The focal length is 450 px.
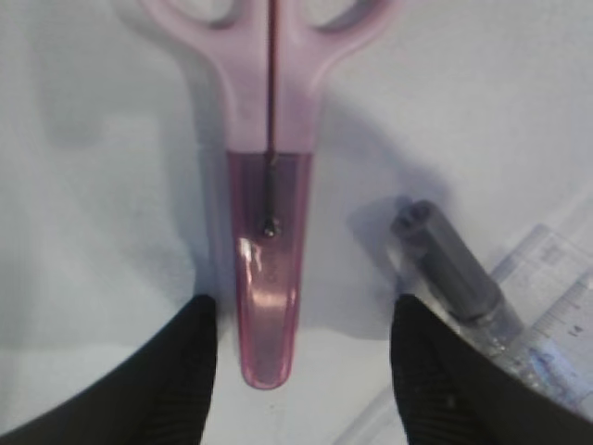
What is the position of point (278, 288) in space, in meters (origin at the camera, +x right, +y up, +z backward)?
(-0.005, -0.020, -0.112)

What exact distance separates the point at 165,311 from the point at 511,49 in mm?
102

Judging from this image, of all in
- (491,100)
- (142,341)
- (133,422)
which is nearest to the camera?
(133,422)

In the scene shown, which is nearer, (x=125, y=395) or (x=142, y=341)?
(x=125, y=395)

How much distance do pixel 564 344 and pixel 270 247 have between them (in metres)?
0.080

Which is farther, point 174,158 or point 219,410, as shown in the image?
point 219,410

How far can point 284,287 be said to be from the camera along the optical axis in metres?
0.112

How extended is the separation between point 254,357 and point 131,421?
55 mm

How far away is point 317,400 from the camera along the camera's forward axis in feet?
0.444

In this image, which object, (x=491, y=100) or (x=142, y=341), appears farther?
(x=142, y=341)

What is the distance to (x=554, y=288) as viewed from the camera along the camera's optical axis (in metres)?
0.117

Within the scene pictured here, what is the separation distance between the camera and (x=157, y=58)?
9.3cm

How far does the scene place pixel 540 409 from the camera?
2.77 inches

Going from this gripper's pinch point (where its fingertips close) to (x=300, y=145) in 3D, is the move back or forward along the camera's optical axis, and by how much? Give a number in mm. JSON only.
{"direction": "back", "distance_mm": 22}

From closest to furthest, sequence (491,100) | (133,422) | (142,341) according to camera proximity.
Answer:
1. (133,422)
2. (491,100)
3. (142,341)

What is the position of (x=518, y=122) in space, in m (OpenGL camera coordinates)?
(0.050, 0.019, -0.104)

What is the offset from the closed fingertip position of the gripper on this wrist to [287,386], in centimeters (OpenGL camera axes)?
(-0.5, -2.0, -1.2)

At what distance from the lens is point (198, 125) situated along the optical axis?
9.9 cm

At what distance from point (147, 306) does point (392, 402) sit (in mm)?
77

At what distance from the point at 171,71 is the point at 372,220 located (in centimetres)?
5.7

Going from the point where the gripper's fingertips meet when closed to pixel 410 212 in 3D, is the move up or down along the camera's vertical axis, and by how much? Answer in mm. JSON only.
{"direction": "up", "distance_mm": 31}

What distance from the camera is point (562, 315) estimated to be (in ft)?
0.375

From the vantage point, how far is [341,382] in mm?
133

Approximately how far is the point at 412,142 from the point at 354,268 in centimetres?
3.5

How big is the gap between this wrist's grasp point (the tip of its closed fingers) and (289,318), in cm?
0.7

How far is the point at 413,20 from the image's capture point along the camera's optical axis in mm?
93

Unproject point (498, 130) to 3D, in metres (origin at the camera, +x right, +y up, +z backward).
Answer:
(0.046, 0.018, -0.104)
